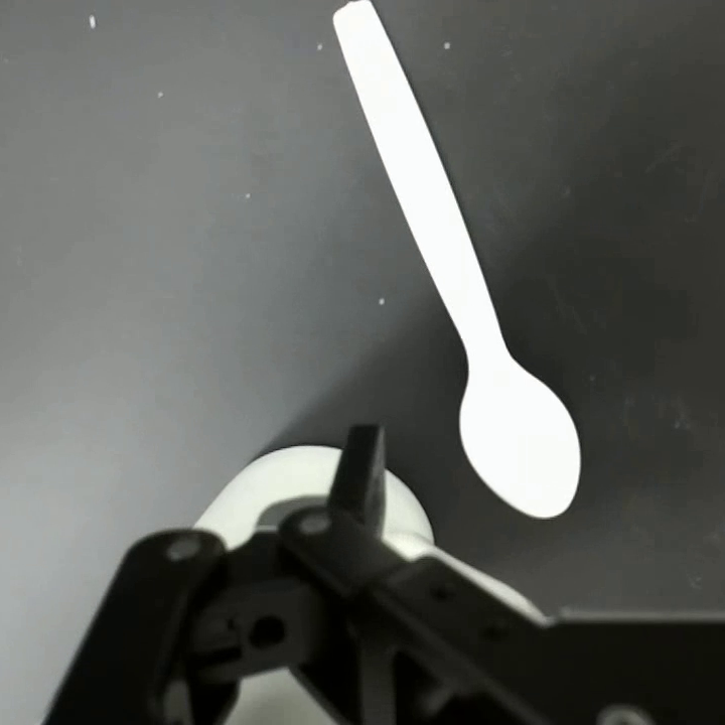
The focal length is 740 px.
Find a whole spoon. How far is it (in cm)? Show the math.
Pixel: (430, 211)
Edges: (361, 108), (557, 516)
Size in the image = sqrt((557 - 361)^2 + (516 - 108)^2) = 453 px
True size ≈ 12.6 cm
Distance = focal length * true size / size in the image = 740 * 12.6 / 453 = 20.6 cm
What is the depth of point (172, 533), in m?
0.108
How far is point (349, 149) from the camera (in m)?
0.184
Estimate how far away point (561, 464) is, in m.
0.212
